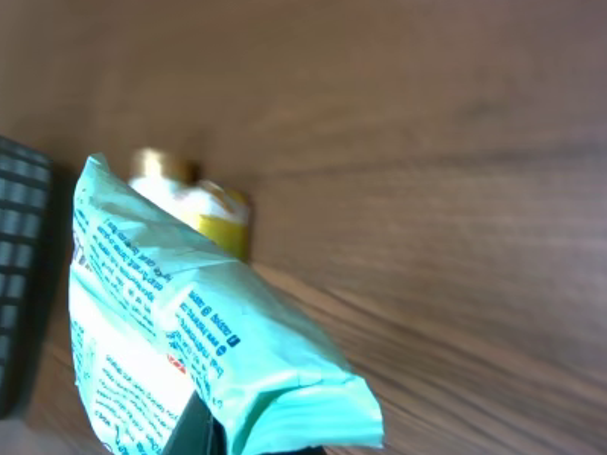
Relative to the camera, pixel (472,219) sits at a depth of 28 cm.
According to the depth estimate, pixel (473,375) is 26 cm from the camera.
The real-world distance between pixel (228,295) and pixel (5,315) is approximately 56 cm.
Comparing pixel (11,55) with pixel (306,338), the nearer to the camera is pixel (306,338).
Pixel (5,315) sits 53 cm from the camera.
